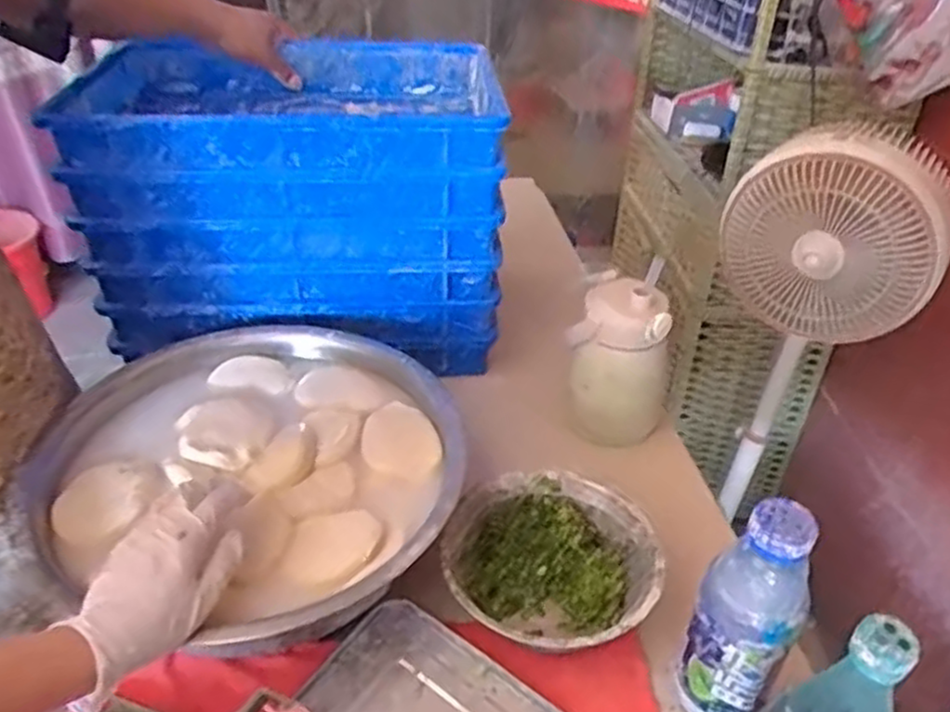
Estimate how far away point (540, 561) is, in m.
0.628
